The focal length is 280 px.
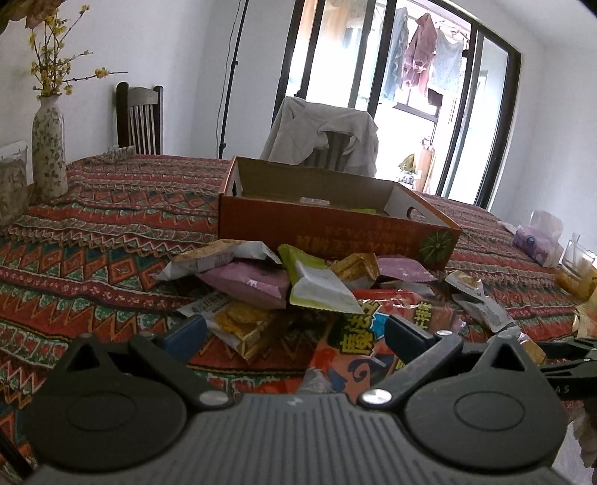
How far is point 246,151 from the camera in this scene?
1.905 metres

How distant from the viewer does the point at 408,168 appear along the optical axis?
12.598 feet

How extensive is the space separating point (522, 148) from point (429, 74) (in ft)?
4.388

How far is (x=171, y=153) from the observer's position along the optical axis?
1.458 meters

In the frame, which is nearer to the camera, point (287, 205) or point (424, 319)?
point (424, 319)

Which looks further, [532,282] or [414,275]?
[532,282]

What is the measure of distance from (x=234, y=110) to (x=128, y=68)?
1.128m

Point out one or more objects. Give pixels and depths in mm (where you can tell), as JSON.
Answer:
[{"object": "wooden chair", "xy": [140, 119], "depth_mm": 860}, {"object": "yellow cracker packet", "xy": [239, 325], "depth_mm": 207}, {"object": "open orange cardboard box", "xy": [336, 228], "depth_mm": 316}, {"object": "big red bag", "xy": [373, 336], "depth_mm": 178}, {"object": "tissue pack", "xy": [537, 246]}, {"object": "flower vase", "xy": [47, 149]}]

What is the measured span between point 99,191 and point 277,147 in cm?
96.1

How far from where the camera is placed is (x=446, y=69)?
239.7cm

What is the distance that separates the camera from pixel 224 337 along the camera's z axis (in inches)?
7.92

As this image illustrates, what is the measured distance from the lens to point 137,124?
839mm

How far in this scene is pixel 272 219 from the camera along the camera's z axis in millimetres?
301

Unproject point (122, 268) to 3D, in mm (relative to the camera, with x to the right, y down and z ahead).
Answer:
(-182, 21, 251)

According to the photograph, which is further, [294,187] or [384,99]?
[384,99]

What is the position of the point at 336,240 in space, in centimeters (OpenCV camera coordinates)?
(4.7, -1.0, 32.5)

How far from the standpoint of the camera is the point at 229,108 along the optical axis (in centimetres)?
174.5

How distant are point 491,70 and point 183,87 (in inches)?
120.18
